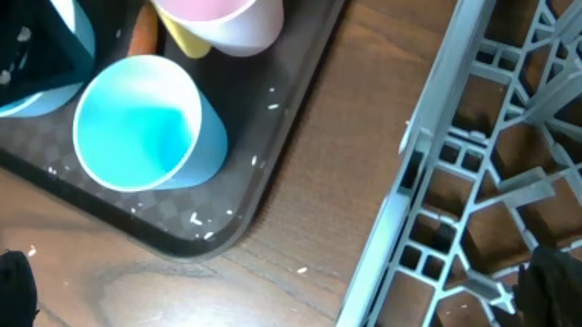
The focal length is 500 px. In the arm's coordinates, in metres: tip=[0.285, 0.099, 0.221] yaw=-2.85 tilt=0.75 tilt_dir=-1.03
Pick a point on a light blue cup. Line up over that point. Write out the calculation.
Light blue cup: at (148, 130)
Where the gripper would land: (353, 269)
Offset right in the picture ≈ -0.127 m
Offset up in the picture ≈ 0.087 m
Picture right, in the arm's axes = (cos(yaw), sin(yaw)) = (cos(-2.85), sin(-2.85)) = (-0.958, -0.287)
Picture up, in the arm's axes = (-sin(yaw), cos(yaw)) = (0.287, -0.958)
Move = offset right · picture right + offset up · picture up = -0.127 · (-0.958, -0.287) + 0.087 · (0.287, -0.958) = (0.147, -0.047) m
Goal = tip + move = (0.285, 0.099) + (0.147, -0.047) = (0.432, 0.052) m
Distance to move = √(0.147² + (-0.047)²) = 0.154 m
Lined up to begin with (within 0.02 m)? 0.154 ≥ 0.02, so no
